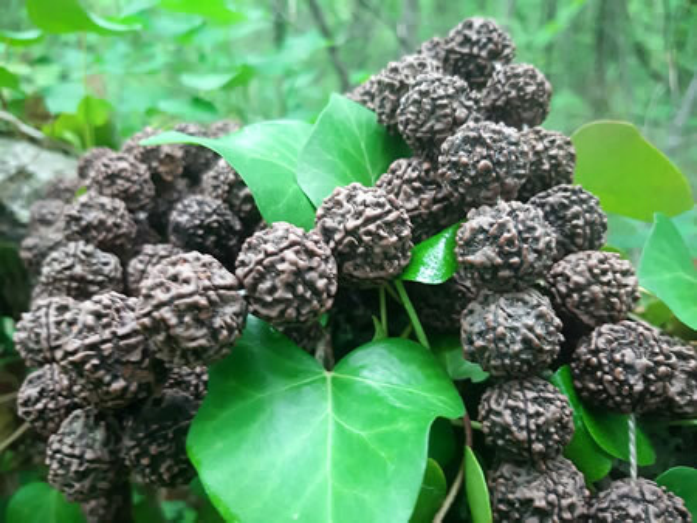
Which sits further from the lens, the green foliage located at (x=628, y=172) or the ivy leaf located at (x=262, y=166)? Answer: green foliage
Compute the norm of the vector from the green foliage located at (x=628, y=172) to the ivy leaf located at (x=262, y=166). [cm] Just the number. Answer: 9.5
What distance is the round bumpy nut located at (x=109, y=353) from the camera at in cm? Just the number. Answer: 15.3
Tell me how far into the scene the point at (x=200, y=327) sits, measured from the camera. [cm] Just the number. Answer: 14.7
